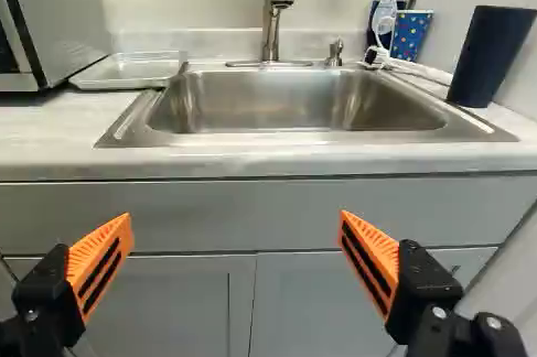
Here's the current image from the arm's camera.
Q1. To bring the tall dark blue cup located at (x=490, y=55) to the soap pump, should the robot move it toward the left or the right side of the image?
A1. left

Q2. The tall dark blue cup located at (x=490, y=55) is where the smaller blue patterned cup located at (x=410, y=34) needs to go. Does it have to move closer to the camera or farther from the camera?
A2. closer

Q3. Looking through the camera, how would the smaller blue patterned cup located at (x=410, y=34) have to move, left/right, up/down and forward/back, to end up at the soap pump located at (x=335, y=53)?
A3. left 16.9 centimetres, down 1.9 centimetres and forward 8.0 centimetres

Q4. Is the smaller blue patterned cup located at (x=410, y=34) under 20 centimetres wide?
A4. yes

